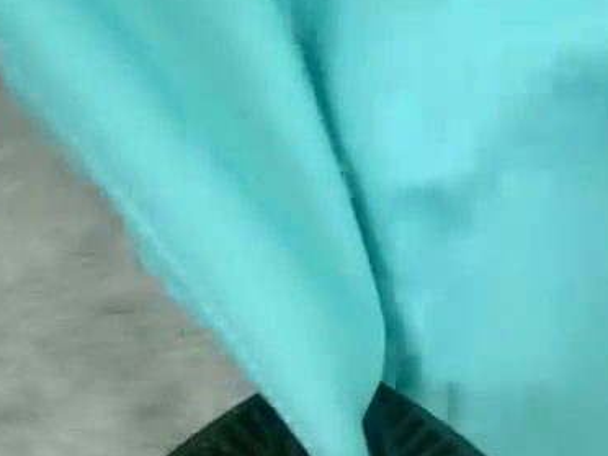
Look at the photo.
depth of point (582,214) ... 13 cm
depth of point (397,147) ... 12 cm
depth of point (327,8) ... 12 cm
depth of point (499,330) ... 13 cm
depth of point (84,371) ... 15 cm
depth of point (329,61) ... 12 cm
